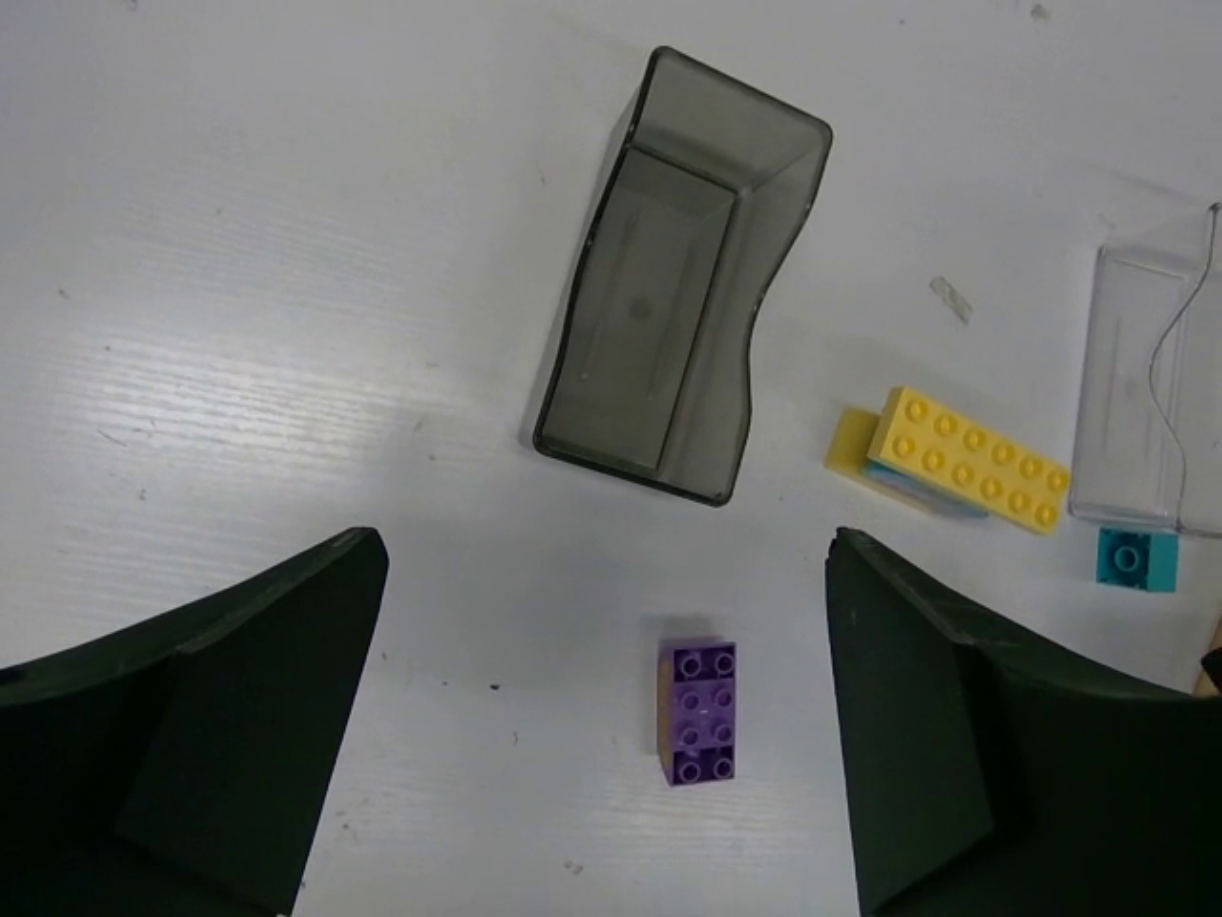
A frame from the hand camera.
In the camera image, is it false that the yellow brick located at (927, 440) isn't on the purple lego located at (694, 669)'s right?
yes
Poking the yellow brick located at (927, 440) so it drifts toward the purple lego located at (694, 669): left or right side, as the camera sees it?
right
